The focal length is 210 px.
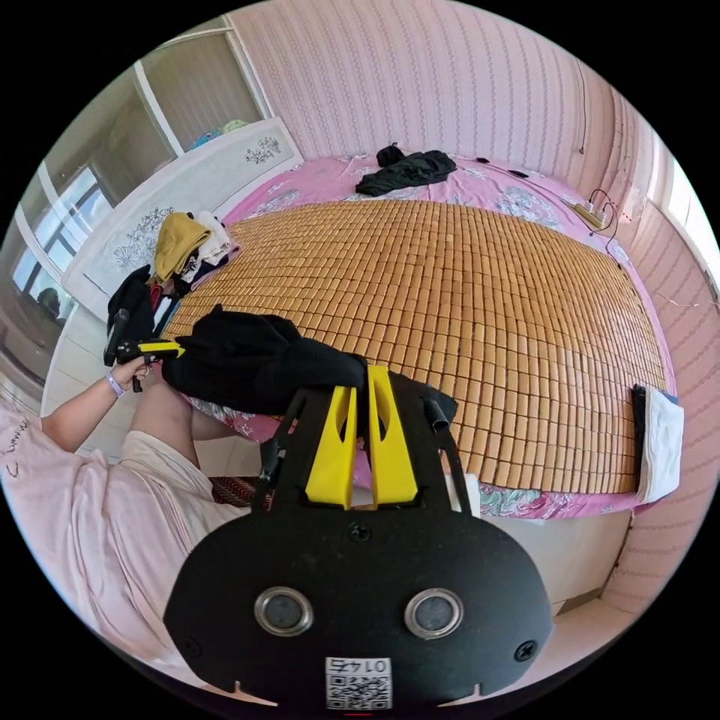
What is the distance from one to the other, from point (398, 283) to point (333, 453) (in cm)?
44.7

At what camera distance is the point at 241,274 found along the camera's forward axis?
1.946ft

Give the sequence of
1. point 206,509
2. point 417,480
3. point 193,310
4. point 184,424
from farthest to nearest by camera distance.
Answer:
point 193,310 > point 184,424 > point 206,509 > point 417,480

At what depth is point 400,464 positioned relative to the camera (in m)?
0.066

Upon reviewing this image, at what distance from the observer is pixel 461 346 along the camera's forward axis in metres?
0.350

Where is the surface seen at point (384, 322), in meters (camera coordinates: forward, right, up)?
(0.404, 0.046, 0.087)

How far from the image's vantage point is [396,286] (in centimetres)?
44.2

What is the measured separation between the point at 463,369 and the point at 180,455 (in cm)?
59.4

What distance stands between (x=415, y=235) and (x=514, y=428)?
0.528 metres

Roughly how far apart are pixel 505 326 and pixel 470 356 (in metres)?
0.106

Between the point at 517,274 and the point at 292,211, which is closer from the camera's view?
the point at 517,274

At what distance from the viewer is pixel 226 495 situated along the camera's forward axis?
38.5cm

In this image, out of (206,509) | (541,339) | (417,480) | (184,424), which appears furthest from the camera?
(184,424)

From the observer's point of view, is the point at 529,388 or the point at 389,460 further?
the point at 529,388

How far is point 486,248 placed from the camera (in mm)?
445

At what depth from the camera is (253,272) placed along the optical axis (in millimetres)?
578

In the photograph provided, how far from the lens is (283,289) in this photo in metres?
0.502

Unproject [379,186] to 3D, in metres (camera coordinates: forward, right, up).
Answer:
(0.643, 0.071, 0.710)

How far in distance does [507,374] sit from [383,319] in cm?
25.4

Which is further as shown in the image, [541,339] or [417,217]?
[417,217]

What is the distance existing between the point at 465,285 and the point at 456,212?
14.25 inches

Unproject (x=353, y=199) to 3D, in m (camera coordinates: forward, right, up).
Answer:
(0.682, -0.029, 0.671)

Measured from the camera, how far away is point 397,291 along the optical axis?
0.438 metres
